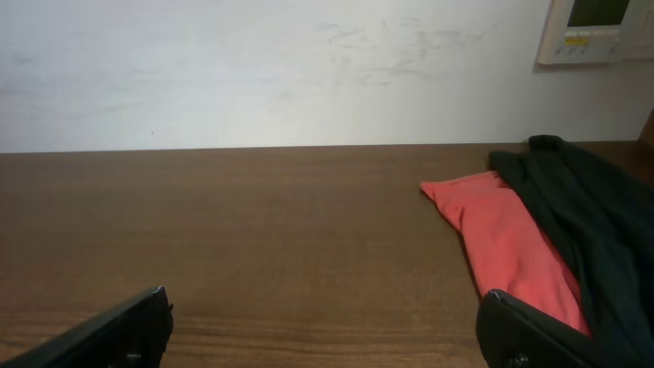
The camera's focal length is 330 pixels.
(1) Depth-wise, the point at (516, 323) or the point at (53, 330): which comes first?
Solution: It looks like the point at (516, 323) is nearer.
(2) Which is nearer to the camera, would you say: the point at (351, 41) or the point at (341, 216)?
Solution: Pretty sure it's the point at (341, 216).
(3) What's the distance from my viewpoint to the point at (634, 270)? Answer in centimetres. No need to be exact.
Solution: Roughly 31 centimeters from the viewpoint.
(4) Which of the point at (235, 241) and the point at (489, 32) is at the front, depth-wise?
Solution: Going with the point at (235, 241).
(5) What's the straight distance from the point at (53, 330) over to the point at (516, 323)? Answer in centimetres. No need to be exact.
Solution: roughly 38 centimeters
